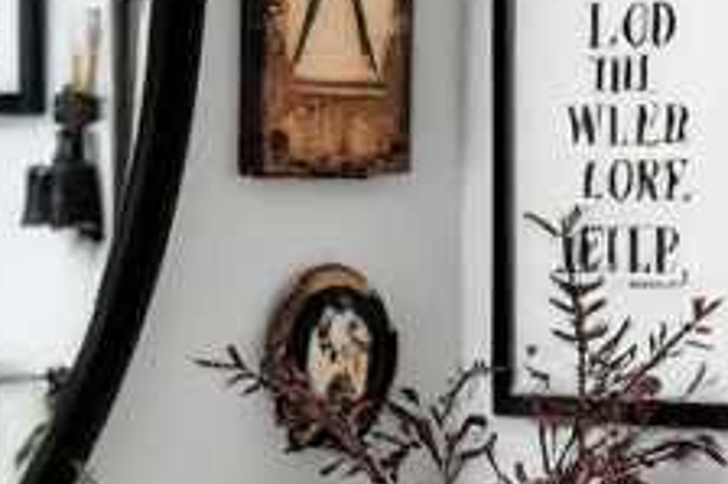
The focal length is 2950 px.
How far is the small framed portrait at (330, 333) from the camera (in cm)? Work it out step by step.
Opposite edges: (336, 265), (337, 413)
True span ≈ 10.4 cm
Span in the image = √((337 - 336)² + (413 - 265)²) = 148 px
Distance from the camera = focal length × true span / span in the image = 2950 × 10.4 / 148 = 207.3 cm
